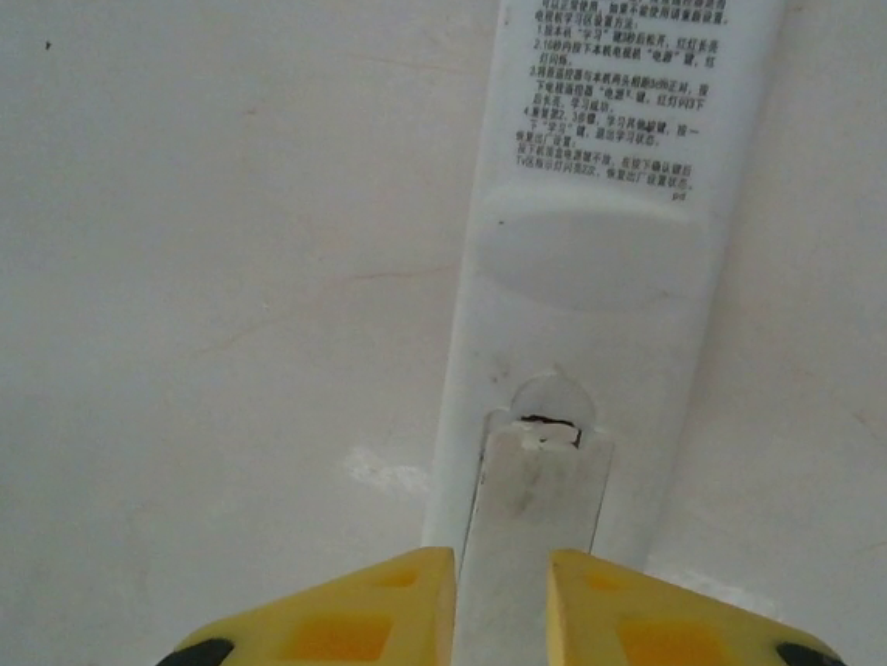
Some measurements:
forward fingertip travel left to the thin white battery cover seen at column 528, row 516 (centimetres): 2.5
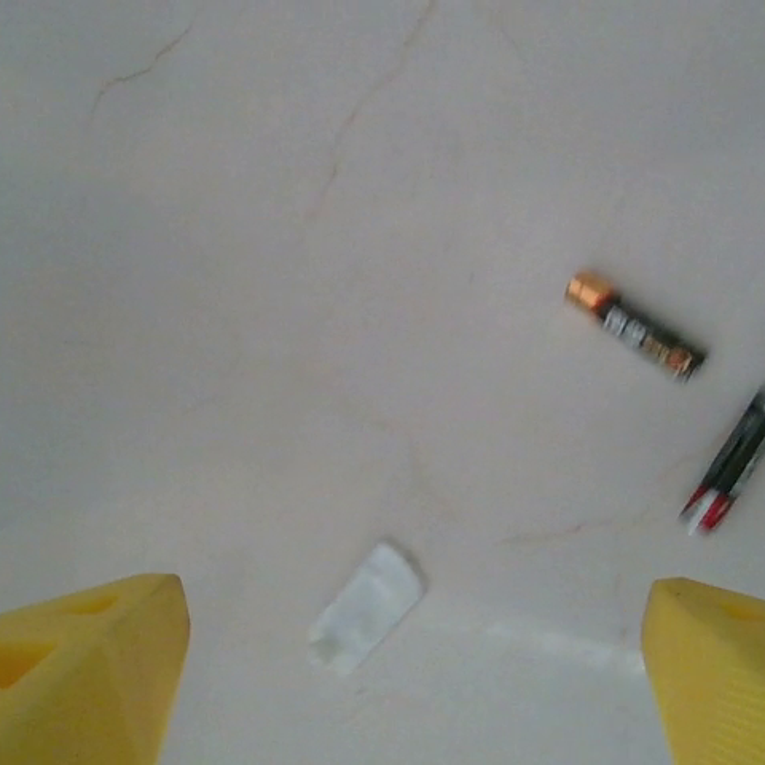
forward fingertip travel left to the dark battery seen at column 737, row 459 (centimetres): 7.1
